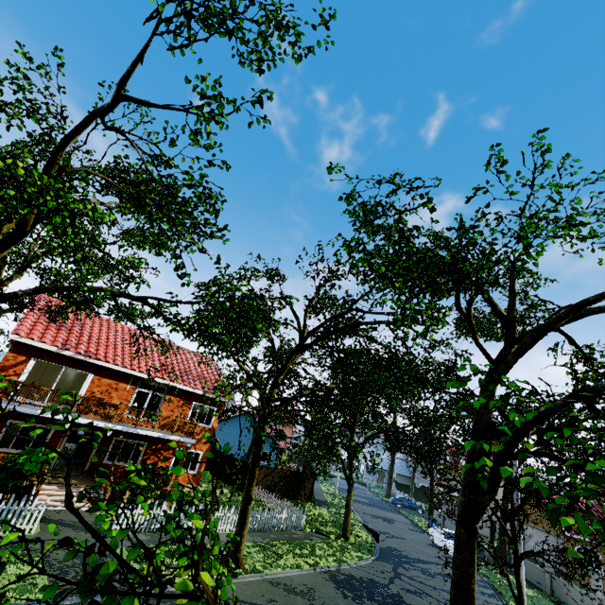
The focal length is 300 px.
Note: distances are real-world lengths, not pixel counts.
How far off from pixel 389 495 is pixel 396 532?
23665 mm

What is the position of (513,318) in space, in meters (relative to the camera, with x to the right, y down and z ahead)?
(6.38, 0.47, 9.13)

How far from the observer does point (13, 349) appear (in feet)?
51.0

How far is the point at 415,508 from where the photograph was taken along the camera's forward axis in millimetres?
40500

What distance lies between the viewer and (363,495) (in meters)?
44.5

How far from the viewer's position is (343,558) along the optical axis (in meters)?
17.1

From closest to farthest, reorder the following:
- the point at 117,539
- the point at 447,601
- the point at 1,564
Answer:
1. the point at 1,564
2. the point at 117,539
3. the point at 447,601

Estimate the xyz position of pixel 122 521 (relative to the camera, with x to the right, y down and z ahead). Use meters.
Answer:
(-8.47, 10.30, 14.23)

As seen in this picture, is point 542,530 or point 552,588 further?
point 542,530

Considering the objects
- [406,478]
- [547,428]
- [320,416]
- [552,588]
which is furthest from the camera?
[406,478]

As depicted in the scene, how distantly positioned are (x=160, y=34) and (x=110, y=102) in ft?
6.80

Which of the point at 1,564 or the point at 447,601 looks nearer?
the point at 1,564

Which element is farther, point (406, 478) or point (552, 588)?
point (406, 478)

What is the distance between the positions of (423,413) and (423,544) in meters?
14.7

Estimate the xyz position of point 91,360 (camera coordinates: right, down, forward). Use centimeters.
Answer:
(-1202, 331, 1720)

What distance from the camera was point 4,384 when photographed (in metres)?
1.74

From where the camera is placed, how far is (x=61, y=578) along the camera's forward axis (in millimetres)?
1271

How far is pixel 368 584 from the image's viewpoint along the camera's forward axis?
14594mm

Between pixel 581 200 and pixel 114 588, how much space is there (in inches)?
295

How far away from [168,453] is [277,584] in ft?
35.9

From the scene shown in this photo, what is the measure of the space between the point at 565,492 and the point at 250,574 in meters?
16.0

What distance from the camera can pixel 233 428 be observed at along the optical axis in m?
38.7

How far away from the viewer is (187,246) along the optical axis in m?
7.19
